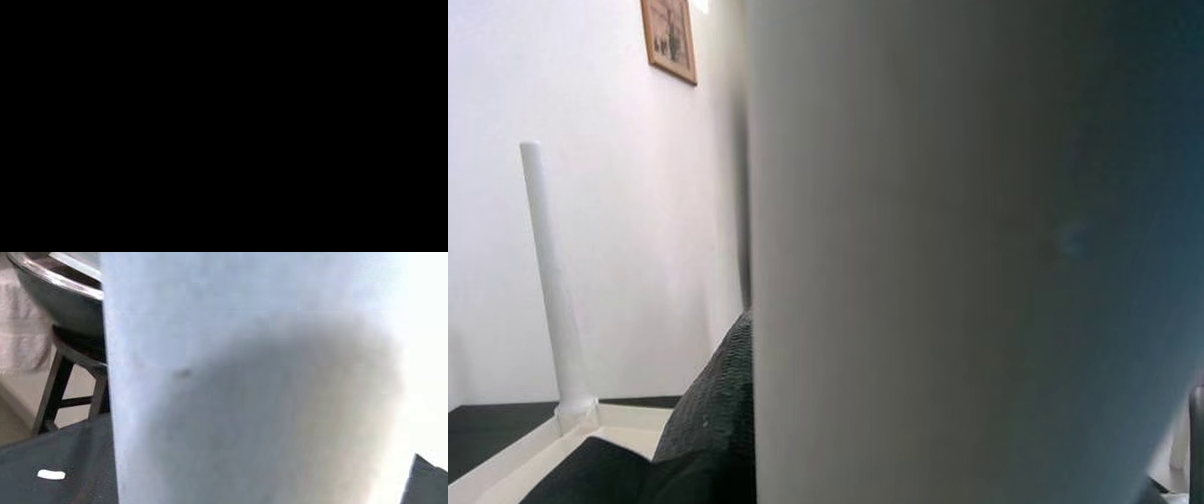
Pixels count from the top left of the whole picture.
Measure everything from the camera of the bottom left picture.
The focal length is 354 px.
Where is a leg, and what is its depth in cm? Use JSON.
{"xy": [256, 400], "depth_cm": 4.7}
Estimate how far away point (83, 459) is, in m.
0.332
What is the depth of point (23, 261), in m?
0.512
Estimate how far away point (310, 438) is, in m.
0.048
